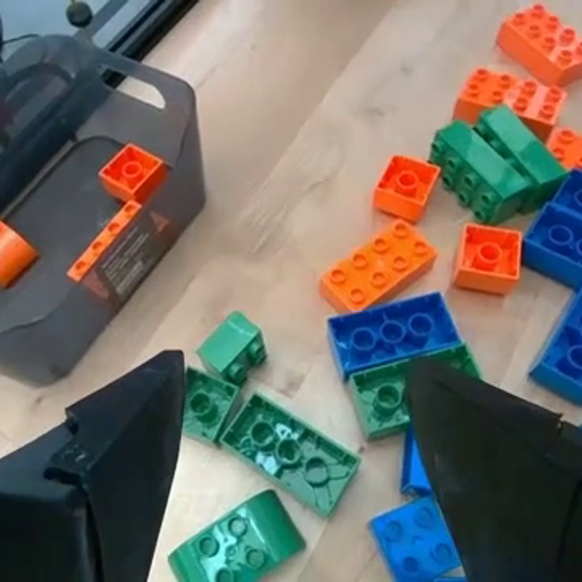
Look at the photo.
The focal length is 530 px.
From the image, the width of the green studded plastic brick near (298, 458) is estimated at 3 cm.
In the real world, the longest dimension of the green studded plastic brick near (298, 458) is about 7 cm.
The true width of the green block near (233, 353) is 3 cm.
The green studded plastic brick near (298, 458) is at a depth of 27 cm.
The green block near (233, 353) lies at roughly 28 cm from the camera.
